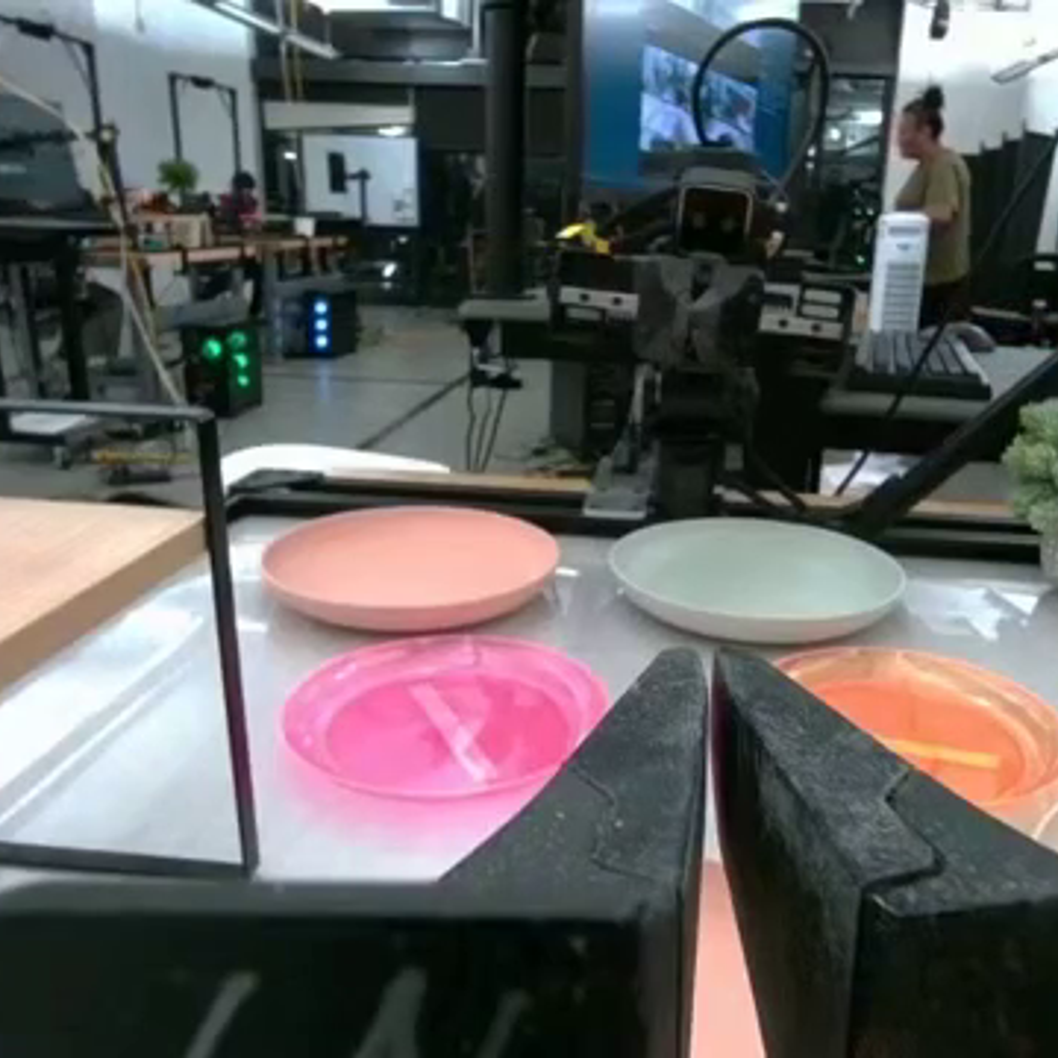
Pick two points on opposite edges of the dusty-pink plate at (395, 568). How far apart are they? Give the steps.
Real size ≈ 19.0 cm
Edges: (263, 568), (553, 568)
Apparent size = 553 - 263 = 290 px
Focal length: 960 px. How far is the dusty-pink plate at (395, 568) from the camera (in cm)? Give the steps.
Depth = focal length * real size / apparent size = 960 * 19.0 / 290 = 62.9 cm
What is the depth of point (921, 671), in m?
0.533
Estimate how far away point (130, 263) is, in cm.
360.4
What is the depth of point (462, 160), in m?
4.643
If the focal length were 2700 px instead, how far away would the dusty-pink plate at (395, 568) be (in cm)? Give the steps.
Depth = focal length * real size / apparent size = 2700 * 19.0 / 290 = 176.9 cm
